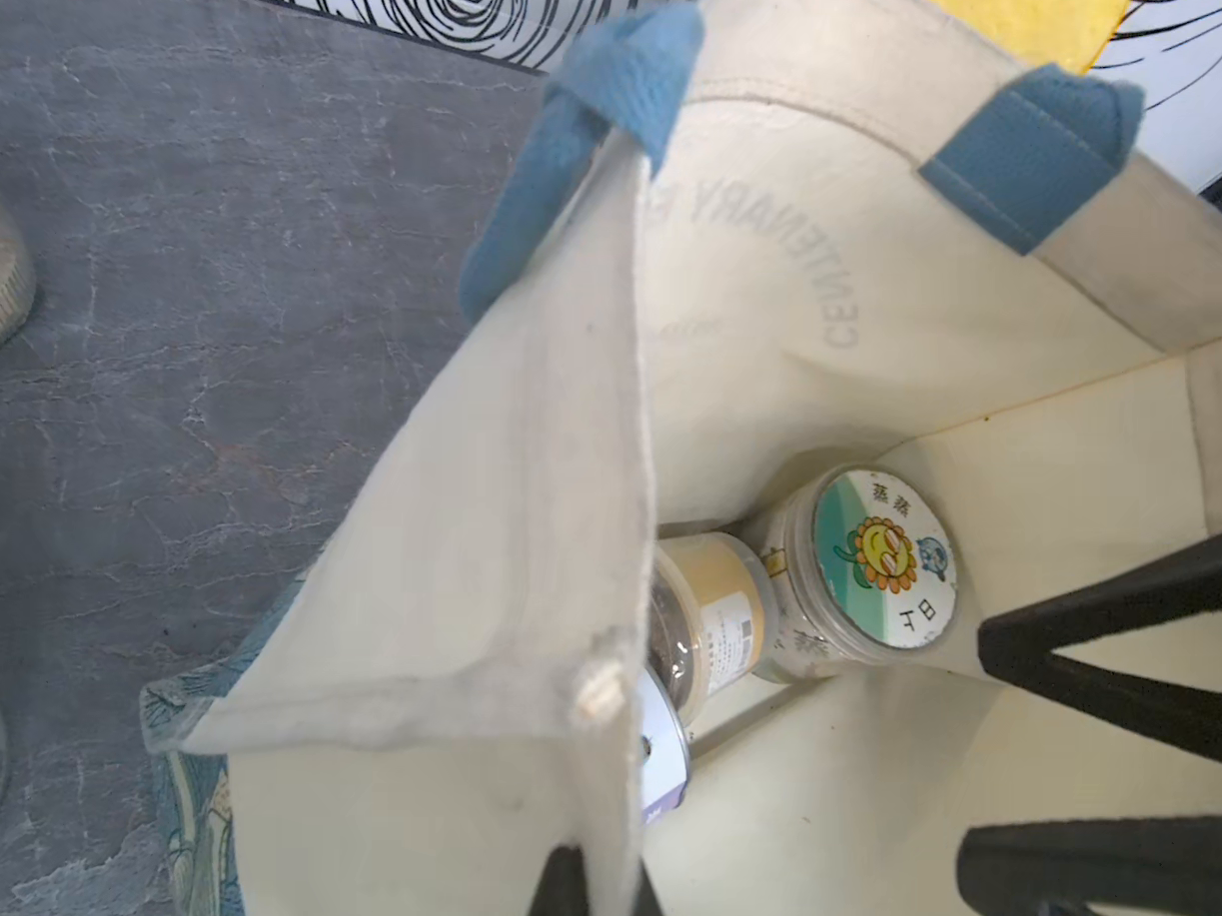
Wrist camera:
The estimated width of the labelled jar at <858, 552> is 3 inches.
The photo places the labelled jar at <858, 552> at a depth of 11 inches.
